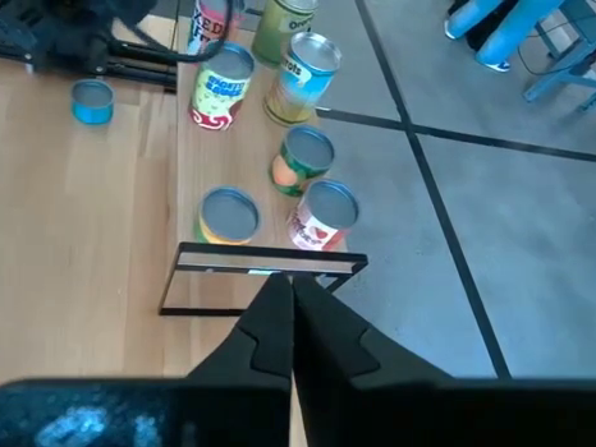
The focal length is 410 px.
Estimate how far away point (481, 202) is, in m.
2.210
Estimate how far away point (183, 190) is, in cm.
45.2
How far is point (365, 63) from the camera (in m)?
2.590
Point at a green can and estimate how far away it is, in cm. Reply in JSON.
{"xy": [302, 164], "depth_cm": 45.3}
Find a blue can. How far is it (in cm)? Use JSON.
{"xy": [91, 93], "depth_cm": 63.4}
